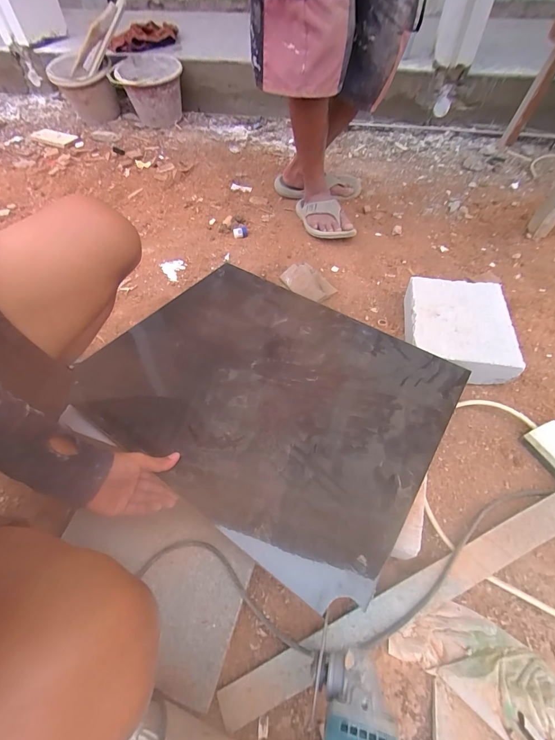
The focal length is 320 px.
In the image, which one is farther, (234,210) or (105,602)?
(234,210)

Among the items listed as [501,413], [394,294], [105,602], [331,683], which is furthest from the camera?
[394,294]

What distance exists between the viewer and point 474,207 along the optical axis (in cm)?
107.0

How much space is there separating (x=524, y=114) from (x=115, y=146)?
5.392 feet

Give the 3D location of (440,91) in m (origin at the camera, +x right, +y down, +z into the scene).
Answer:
(0.625, -1.069, 1.248)

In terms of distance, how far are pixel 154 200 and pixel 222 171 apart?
0.306m

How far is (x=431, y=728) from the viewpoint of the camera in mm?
395

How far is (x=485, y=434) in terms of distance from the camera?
0.596 metres

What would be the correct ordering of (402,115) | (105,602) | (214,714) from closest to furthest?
(105,602) → (214,714) → (402,115)

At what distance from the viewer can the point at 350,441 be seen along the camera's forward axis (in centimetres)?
50.6

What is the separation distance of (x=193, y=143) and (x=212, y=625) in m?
1.759

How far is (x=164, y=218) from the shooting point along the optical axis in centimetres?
112.2

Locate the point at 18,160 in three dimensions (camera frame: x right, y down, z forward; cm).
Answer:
(-119.3, -96.2, 149.2)

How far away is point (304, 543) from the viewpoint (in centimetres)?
41.9

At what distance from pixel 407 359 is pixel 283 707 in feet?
1.780

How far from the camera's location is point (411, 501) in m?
0.450

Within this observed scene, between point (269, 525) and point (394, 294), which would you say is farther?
point (394, 294)

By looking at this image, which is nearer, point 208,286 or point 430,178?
point 208,286

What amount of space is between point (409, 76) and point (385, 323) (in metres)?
1.053

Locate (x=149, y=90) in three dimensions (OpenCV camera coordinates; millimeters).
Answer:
(-571, -1243, 1445)

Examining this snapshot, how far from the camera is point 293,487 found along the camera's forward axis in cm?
46.5

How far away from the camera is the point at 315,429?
0.519 metres

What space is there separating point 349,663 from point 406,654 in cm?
15.0
